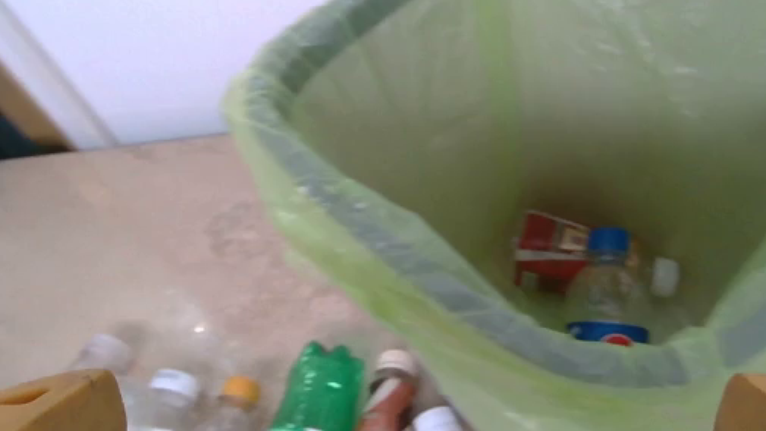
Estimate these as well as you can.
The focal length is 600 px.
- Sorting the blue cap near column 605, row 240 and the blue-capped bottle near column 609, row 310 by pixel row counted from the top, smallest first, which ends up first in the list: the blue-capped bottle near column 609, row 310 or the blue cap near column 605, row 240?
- The blue cap.
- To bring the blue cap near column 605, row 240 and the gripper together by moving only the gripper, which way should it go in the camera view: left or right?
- Right.
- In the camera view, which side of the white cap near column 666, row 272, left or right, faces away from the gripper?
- Right.
